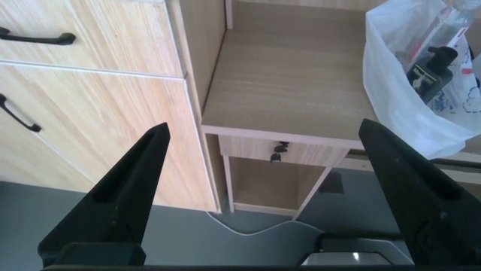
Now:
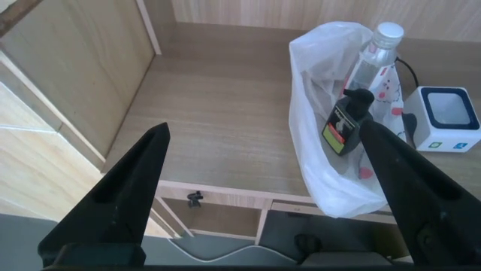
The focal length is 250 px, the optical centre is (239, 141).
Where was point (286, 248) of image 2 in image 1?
[322, 222]
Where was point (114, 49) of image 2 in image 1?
[211, 15]
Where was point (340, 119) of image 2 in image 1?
[419, 76]
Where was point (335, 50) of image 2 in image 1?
[401, 21]
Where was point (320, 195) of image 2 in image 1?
[408, 137]
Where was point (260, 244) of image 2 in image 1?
[298, 218]
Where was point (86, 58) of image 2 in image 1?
[202, 17]
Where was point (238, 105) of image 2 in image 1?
[312, 71]
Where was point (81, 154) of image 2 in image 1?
[190, 105]
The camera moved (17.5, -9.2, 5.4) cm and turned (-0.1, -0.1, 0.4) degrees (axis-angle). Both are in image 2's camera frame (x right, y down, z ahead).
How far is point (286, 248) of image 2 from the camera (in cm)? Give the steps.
Same point in image 1: (322, 222)
Lens distortion: small
Without the rotation = (322, 222) rotated by (0.1, 0.1, -0.4) degrees = (323, 221)
Shift in x = 323 - 286 = 37 px
Pixels from centre = 323 - 239 = 84 px
Depth = (focal length * move right - pixels from centre * move ahead) / shift = (250 * 17.5 - 84 * 5.4) / 37 = (4375 - 453.6) / 37 = 3921.4 / 37 = 106.0 cm
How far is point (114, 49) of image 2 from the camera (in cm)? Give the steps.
Same point in image 1: (211, 15)
Lens distortion: small
Without the rotation = (211, 15) rotated by (0.1, 0.1, -0.4) degrees = (211, 15)
Shift in x = 211 - 114 = 97 px
Pixels from centre = 211 - 239 = -28 px
Depth = (focal length * move right - pixels from centre * move ahead) / shift = (250 * 17.5 - (-28) * 5.4) / 97 = (4375 - (-151.2)) / 97 = 4526.2 / 97 = 46.7 cm
